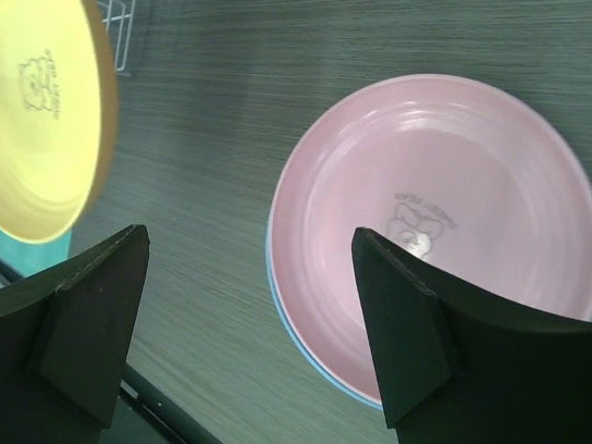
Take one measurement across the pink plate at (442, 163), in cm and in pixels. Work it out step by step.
Physical size ≈ 19.6 cm
Opposite edges: (272, 285), (578, 163)
Size in pixels = √((578 - 272)² + (285 - 163)²) = 329 px
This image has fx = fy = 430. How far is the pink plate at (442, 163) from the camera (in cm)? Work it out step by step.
Distance from the camera = focal length × physical size / size in pixels = 430 × 19.6 / 329 = 25.6 cm
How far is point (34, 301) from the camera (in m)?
0.08
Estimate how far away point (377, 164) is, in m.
0.29
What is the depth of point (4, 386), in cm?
6.5
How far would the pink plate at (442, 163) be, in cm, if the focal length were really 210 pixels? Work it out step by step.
Distance from the camera = focal length × physical size / size in pixels = 210 × 19.6 / 329 = 12.5 cm
